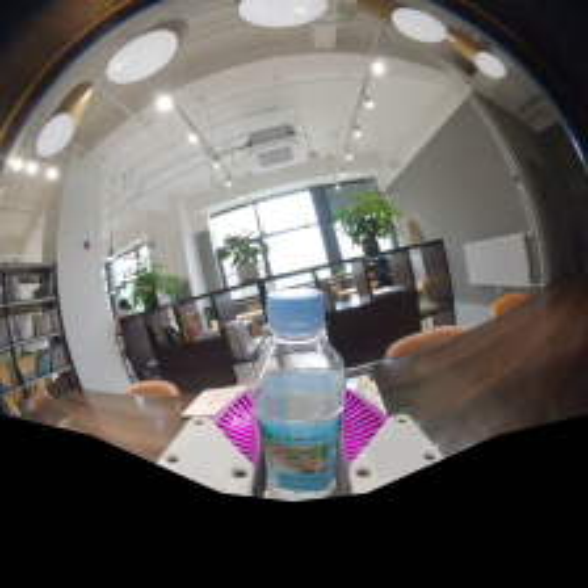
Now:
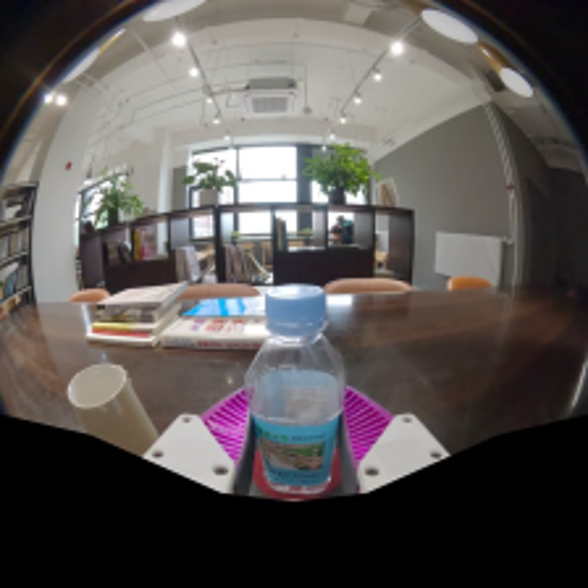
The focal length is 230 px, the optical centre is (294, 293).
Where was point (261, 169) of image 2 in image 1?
[282, 221]
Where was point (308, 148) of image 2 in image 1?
[321, 189]
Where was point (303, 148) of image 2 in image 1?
[316, 190]
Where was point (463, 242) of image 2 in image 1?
[489, 248]
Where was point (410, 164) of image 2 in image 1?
[421, 181]
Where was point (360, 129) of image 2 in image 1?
[365, 158]
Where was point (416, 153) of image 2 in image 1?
[423, 169]
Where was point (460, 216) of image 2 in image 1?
[481, 222]
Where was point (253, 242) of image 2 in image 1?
hidden
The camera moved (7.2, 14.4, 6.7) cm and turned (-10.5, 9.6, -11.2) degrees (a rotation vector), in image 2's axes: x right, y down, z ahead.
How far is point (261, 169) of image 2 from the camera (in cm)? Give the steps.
Match in image 1: (282, 221)
Lens distortion: too large to triangulate
Depth ≈ 539.5 cm
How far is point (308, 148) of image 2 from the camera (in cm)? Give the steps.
Match in image 1: (321, 189)
Lens distortion: too large to triangulate
Depth ≈ 534.2 cm
